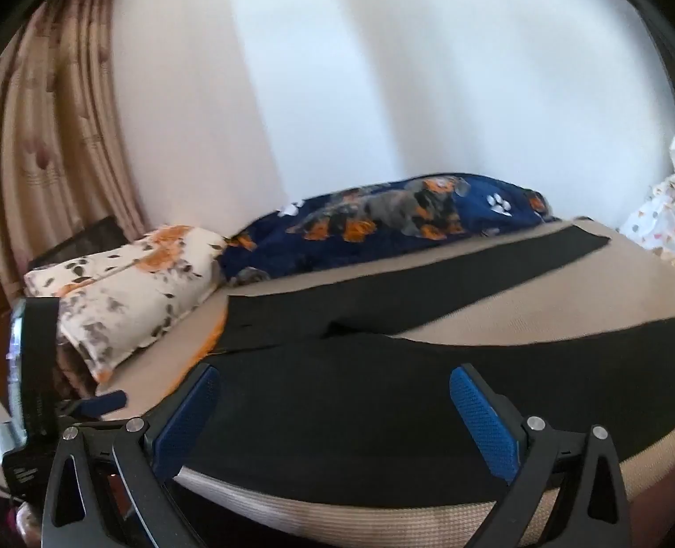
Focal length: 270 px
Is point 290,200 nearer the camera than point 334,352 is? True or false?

False.

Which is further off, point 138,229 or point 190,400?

Point 138,229.

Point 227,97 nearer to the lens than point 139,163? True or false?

True.

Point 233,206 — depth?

0.902 m.

